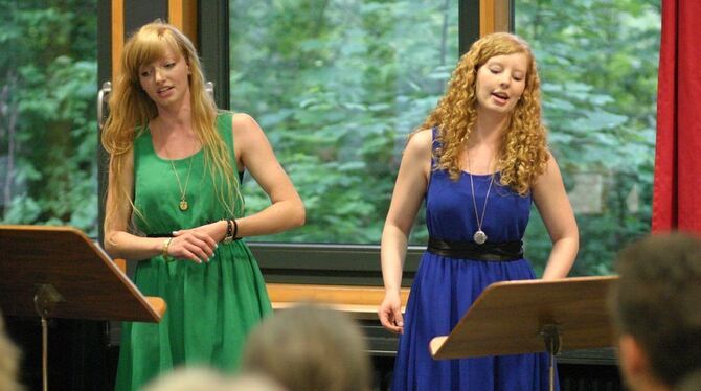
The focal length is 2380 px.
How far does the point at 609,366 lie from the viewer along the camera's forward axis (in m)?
7.82

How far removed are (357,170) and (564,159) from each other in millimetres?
902

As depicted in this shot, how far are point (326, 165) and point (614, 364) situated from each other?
1.57 m

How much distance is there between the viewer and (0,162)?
9406mm

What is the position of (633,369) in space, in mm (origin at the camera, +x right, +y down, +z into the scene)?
(340, 209, 2859)

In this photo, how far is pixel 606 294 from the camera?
16.6 ft

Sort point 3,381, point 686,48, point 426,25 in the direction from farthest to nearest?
point 426,25
point 686,48
point 3,381

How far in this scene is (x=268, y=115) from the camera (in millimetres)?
8914

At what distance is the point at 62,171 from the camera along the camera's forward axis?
9.26m

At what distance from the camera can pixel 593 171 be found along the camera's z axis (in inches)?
320

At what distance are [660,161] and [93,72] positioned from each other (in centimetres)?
270

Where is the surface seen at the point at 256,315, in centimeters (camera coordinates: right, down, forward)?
(-25, 32, 634)

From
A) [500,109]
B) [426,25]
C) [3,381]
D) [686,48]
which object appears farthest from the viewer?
[426,25]

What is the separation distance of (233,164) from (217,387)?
4.18 metres

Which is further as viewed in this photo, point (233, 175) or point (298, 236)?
point (298, 236)

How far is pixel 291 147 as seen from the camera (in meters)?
8.90

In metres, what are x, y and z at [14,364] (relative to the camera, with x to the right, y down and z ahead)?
(-0.37, 0.19, 2.61)

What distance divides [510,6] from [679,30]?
111 centimetres

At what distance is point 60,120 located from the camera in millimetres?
9250

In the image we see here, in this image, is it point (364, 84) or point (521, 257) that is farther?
point (364, 84)

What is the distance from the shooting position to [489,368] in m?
6.07

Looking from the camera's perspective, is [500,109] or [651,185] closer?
[500,109]

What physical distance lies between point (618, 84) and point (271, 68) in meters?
1.49
